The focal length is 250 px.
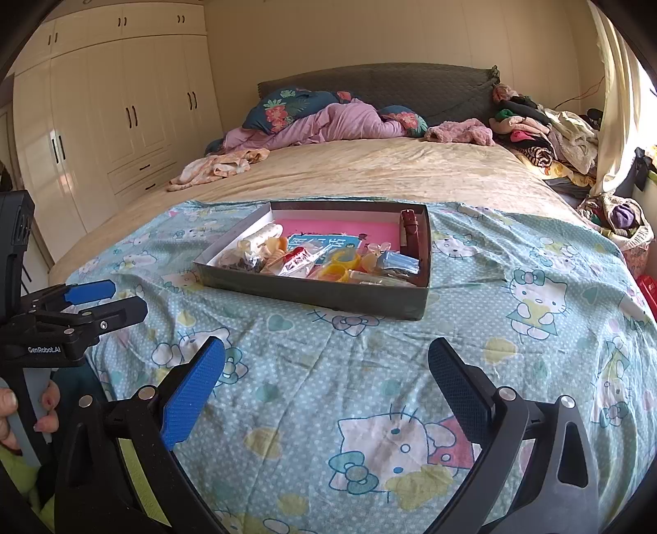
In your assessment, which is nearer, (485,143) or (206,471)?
(206,471)

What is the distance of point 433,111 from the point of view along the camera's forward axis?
1.521 m

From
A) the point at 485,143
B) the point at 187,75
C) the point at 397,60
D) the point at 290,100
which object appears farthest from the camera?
the point at 187,75

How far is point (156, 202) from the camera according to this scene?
88.8 cm

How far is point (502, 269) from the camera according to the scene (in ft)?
0.858

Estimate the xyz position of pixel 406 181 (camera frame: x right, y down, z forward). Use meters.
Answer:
(0.211, -0.233, 0.615)

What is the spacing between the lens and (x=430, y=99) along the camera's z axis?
1.488 metres

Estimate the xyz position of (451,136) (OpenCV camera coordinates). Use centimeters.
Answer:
(70.7, -75.0, 115.4)

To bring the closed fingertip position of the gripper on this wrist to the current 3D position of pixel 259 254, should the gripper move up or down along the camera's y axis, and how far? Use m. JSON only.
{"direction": "up", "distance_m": 0.057}

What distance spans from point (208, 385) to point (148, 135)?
8.588 ft

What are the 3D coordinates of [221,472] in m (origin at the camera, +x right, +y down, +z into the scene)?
(-0.086, 0.165, 0.142)

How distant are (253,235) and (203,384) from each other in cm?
29.1

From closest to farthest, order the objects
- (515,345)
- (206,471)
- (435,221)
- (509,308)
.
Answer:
(206,471), (515,345), (509,308), (435,221)

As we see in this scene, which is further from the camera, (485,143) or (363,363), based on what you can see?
(485,143)

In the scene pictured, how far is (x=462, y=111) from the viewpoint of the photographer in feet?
4.714

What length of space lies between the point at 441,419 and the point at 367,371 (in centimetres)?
7.9

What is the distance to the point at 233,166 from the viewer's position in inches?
41.57

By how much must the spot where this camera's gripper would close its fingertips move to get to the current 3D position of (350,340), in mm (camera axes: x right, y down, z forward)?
(23, 32, 107)

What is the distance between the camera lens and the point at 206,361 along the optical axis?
93 mm

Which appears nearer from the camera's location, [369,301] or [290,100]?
[369,301]

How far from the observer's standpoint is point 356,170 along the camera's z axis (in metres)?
0.747

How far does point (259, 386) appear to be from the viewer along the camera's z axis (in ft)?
0.677

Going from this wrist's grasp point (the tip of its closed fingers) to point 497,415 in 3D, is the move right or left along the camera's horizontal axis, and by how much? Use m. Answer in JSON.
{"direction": "right", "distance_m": 0.052}

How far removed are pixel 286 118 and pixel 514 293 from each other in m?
1.506

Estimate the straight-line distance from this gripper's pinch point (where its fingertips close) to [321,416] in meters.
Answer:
0.097

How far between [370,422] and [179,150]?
281.5 centimetres

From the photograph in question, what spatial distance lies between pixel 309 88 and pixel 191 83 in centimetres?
139.9
